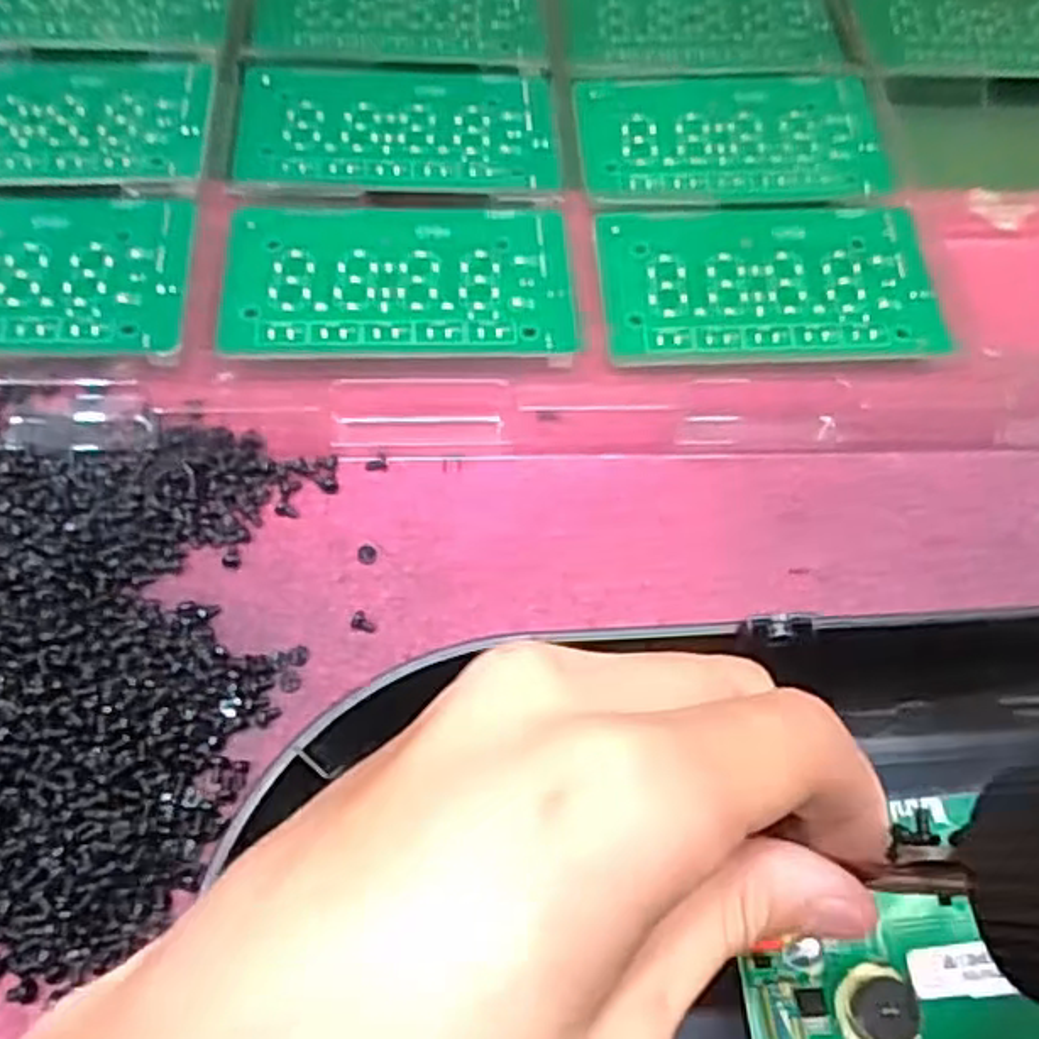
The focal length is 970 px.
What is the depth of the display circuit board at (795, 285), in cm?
31.2
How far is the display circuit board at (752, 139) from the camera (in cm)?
34.5
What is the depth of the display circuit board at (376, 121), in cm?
33.3
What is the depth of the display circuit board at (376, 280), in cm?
30.0
